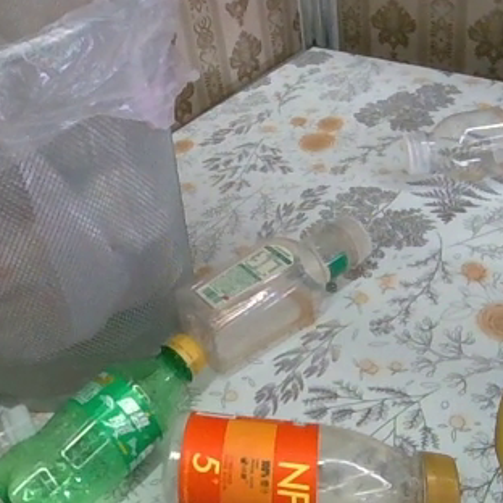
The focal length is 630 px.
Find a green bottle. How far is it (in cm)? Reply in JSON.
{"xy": [86, 437], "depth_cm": 38.3}
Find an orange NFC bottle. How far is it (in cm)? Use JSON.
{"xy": [311, 478], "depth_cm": 33.2}
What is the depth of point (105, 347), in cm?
44.5
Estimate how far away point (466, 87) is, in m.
0.733
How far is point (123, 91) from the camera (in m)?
0.352
